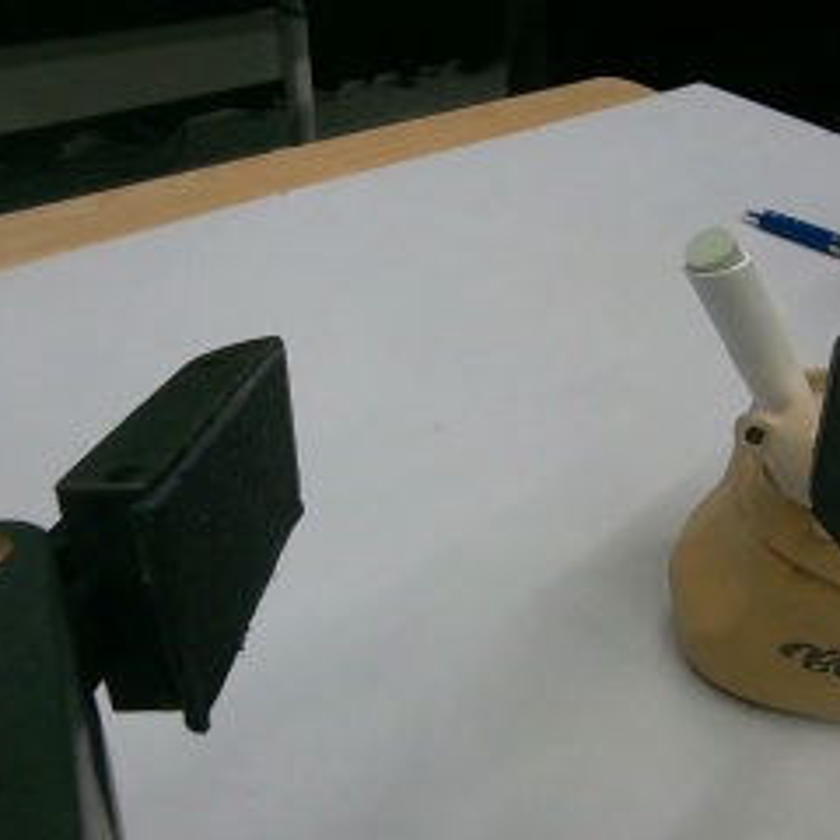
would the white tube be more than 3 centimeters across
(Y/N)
N

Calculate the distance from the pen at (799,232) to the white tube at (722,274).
32 centimeters

